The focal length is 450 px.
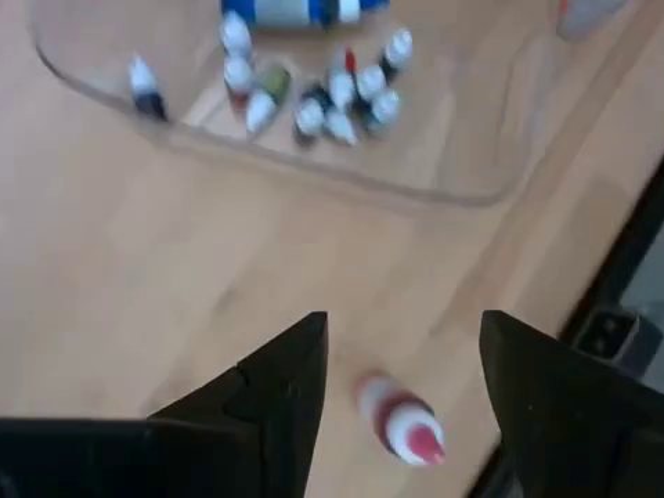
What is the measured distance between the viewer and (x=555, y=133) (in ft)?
1.193

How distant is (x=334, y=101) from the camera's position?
31.2cm

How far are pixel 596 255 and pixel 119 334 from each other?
36.9 centimetres

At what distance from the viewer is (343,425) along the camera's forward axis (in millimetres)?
316

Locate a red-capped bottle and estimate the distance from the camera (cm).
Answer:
[403, 423], 23.4 cm

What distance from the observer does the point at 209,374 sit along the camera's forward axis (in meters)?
0.071

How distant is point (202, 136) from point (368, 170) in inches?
4.71

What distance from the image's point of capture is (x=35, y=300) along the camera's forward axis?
0.940 ft

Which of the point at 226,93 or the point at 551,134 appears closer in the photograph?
the point at 226,93

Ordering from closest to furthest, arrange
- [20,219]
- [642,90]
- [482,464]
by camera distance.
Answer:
1. [20,219]
2. [482,464]
3. [642,90]

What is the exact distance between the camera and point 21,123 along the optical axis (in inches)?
11.58

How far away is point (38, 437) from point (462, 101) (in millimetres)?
363

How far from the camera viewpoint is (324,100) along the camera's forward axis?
314mm

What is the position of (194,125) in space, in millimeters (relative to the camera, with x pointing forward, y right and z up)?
(313, -95, 85)

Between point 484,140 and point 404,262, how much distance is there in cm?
11.9

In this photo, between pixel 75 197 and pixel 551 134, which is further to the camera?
pixel 551 134

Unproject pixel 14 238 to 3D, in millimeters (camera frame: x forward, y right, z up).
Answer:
(287, -199, 6)

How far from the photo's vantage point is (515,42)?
36.3 centimetres
